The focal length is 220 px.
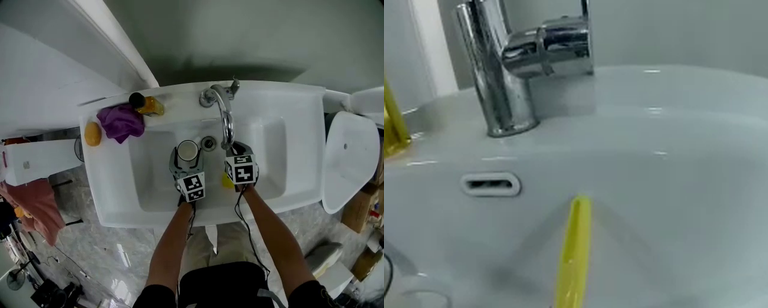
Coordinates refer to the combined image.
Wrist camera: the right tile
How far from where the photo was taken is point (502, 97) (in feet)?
0.55

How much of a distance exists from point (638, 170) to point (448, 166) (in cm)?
14.0

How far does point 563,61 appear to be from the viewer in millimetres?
152

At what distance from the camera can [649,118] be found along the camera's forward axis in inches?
6.97

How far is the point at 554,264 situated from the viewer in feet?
0.50

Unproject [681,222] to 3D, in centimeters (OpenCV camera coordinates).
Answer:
(7.0, 4.1, 13.0)

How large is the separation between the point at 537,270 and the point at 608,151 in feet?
0.36

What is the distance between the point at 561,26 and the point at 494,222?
5.84 inches

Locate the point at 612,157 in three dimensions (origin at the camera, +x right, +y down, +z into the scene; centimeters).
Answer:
(2.2, 0.2, 13.4)

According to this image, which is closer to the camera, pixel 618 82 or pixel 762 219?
pixel 762 219

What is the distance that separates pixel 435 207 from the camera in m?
0.17

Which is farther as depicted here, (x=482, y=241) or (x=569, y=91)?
(x=569, y=91)

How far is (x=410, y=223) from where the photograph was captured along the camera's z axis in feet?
0.60

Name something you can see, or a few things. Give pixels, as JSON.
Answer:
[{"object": "thin brush", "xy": [568, 264]}]

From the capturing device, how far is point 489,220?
15.6 cm

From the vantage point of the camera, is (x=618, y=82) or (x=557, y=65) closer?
(x=557, y=65)

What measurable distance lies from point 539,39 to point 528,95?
0.143ft

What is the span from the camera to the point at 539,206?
145mm
